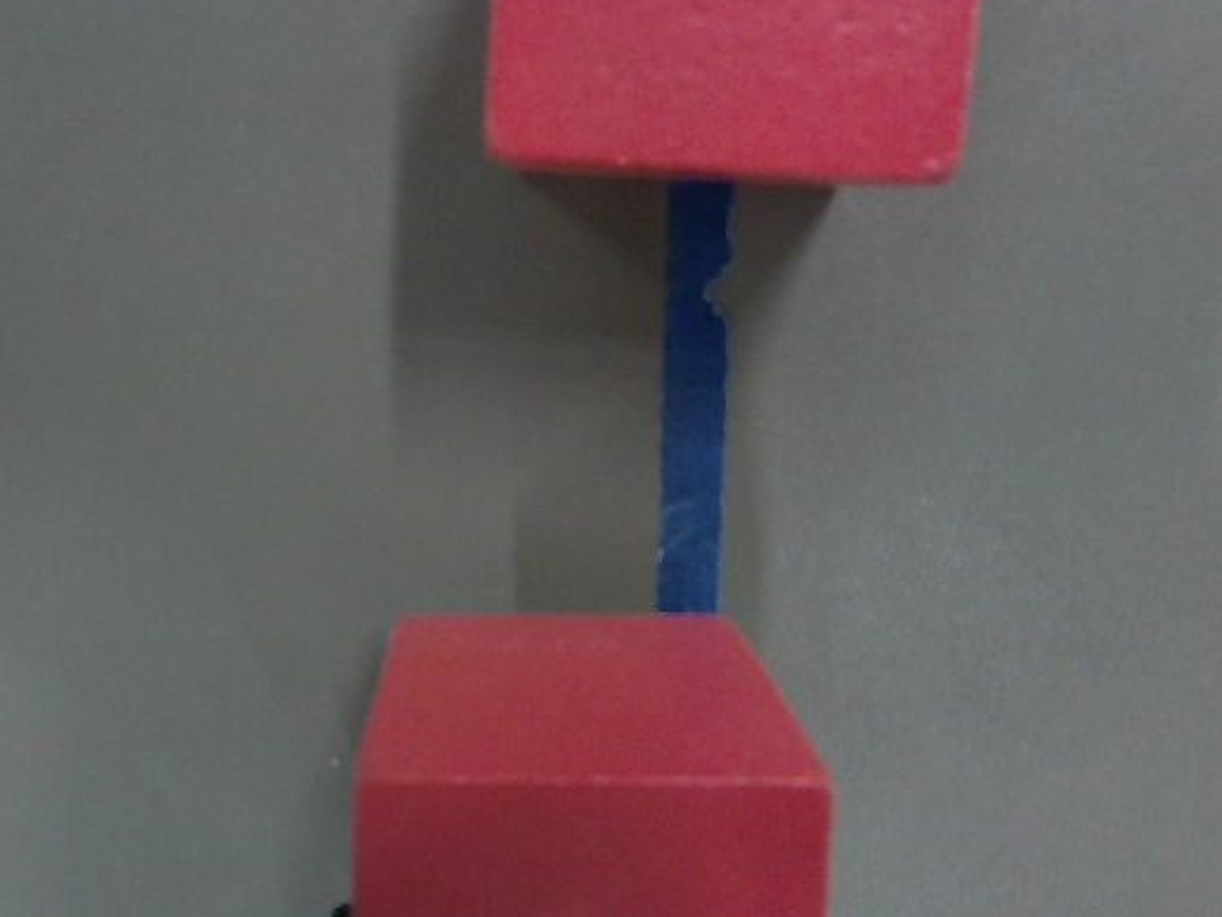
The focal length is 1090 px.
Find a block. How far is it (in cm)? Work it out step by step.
Position in the image: (577, 776)
Endpoints: (358, 777), (826, 777)
Size in the image = 826 − 358 = 468 px
Real size ≈ 4.9 cm
Distance from the camera = focal length × real size ÷ size in the image = 1090 × 4.9 ÷ 468 = 11.4 cm
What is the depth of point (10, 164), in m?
0.176
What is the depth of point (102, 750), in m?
0.191
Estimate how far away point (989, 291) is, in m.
0.167
